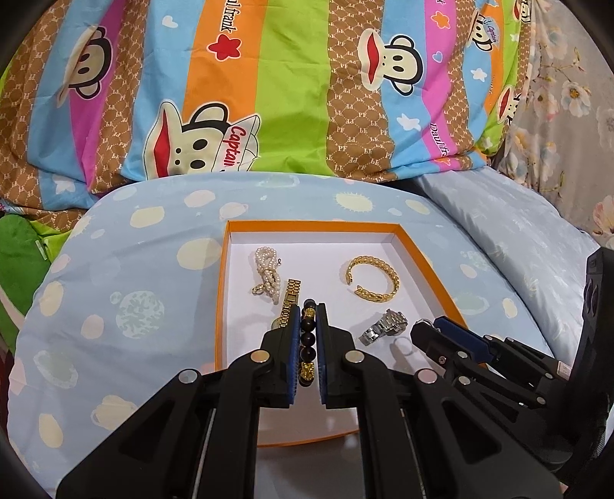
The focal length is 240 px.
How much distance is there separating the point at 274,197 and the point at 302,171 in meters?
0.10

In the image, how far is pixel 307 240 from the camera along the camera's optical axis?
26.5cm

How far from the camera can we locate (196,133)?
33.8 centimetres

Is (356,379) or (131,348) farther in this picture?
(131,348)

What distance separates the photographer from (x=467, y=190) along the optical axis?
43.0 cm

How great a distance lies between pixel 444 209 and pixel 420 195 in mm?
78

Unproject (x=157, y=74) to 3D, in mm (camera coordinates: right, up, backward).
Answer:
(-263, 308, -264)

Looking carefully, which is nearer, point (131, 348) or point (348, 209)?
point (131, 348)

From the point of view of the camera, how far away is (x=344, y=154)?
41.9 cm

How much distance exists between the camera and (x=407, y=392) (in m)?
0.06

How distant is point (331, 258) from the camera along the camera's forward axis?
0.26m

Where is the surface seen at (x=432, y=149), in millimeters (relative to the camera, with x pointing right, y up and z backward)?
(312, 250, -488)

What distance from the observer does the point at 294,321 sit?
100mm

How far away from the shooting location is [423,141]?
0.48 m

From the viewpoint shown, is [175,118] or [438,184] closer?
[175,118]

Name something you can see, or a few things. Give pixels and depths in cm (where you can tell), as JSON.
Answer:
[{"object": "orange tray", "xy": [223, 292], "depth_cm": 17.9}, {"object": "gold watch", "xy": [289, 297], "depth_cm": 20.5}, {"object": "silver watch", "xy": [382, 326], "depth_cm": 18.0}, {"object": "green cushion", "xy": [19, 257]}, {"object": "gold bangle", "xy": [373, 278]}, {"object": "pale blue pillow", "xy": [509, 238], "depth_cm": 31.2}]

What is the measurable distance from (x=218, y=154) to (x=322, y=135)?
0.20 metres

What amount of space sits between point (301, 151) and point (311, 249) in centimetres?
23.5
